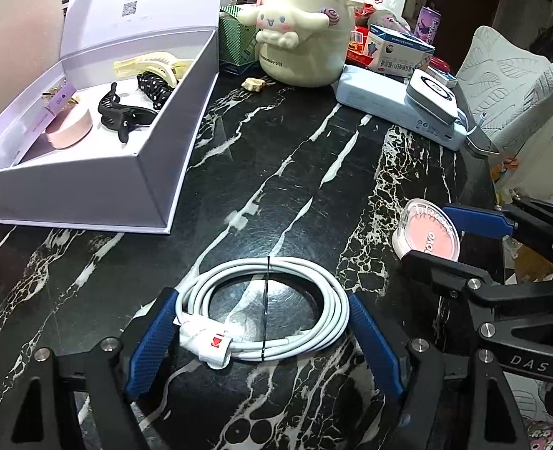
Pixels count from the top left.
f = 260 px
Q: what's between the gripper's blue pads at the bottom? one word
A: Cable
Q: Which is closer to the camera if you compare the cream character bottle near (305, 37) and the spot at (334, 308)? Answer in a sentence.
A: Of the two, the cream character bottle near (305, 37) and the spot at (334, 308), the one nearest the camera is the spot at (334, 308).
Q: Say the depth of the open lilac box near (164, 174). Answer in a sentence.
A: By my estimate, the open lilac box near (164, 174) is 4.9 in from the camera.
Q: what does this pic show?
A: A robot-style gripper is at a coiled white cable on a dark marbled tabletop, with an open lavender box and various small items around it.
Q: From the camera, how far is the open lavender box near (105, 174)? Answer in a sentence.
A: The camera sees the open lavender box near (105, 174) at a depth of 3.9 in.
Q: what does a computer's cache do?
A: It keeps frequently used data in fast storage so it can be accessed more quickly.
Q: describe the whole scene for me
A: A black gripper with blue pads reaches over a black marble-patterned table, with a coiled white cable between two of its fingers. An open lavender box with hair clips in it sits at the upper left, and a cream container with a cartoon character on it stands at the back. There's also a small round pink item by the gripper at the right, and assorted packages and a white device at the upper right.
